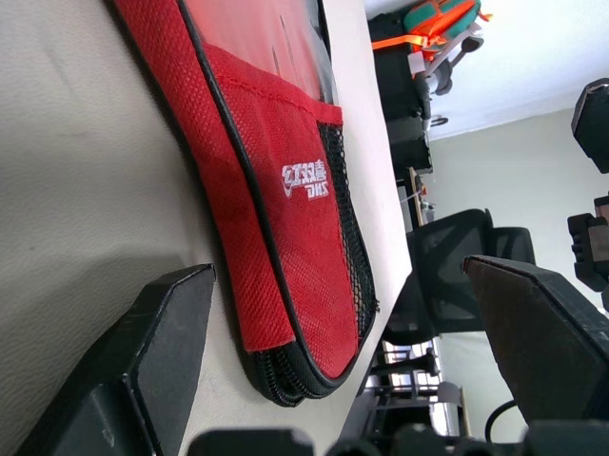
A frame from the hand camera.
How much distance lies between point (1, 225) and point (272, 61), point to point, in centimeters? 13.2
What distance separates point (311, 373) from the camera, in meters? 0.129
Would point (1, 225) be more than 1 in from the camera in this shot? Yep
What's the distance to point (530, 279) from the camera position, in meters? 0.074
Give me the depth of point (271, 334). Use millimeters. 114
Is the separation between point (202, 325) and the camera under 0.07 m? Nope
